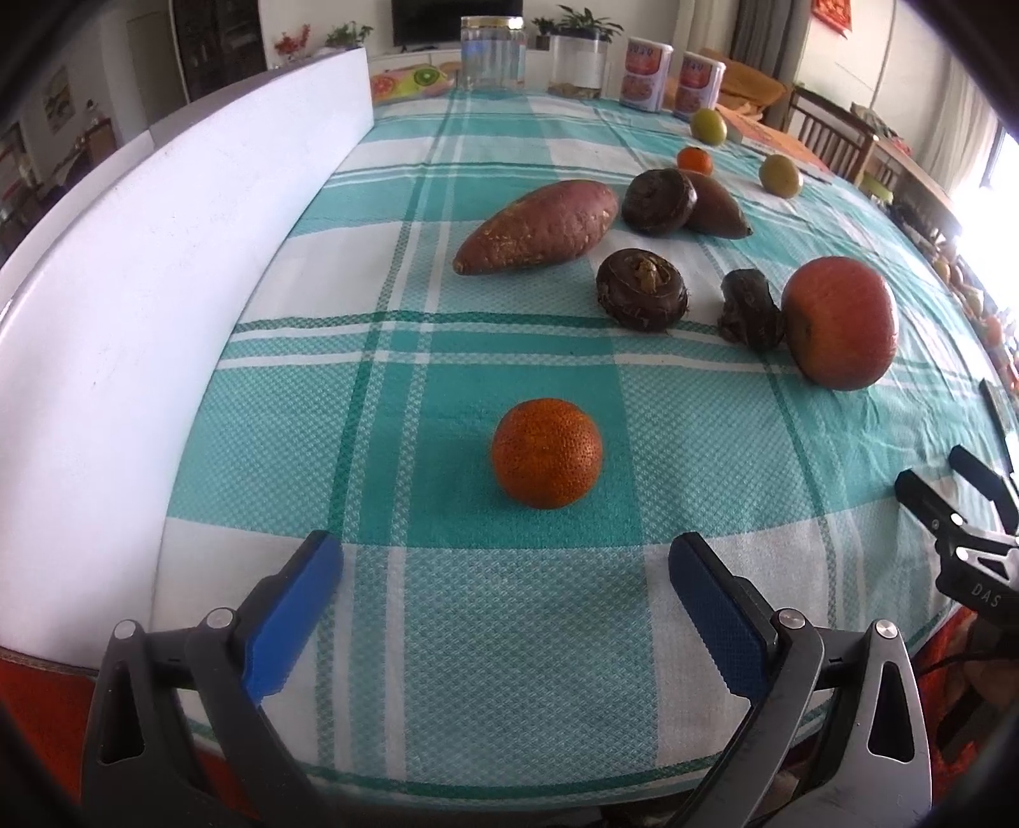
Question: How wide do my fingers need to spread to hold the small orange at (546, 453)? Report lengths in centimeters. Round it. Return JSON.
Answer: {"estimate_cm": 3}

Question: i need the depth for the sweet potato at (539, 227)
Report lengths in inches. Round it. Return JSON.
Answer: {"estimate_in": 6}

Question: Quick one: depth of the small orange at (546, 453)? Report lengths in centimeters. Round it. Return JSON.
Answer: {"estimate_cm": 10}

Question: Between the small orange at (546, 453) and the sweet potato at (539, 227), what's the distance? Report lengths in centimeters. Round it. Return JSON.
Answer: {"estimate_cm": 11}

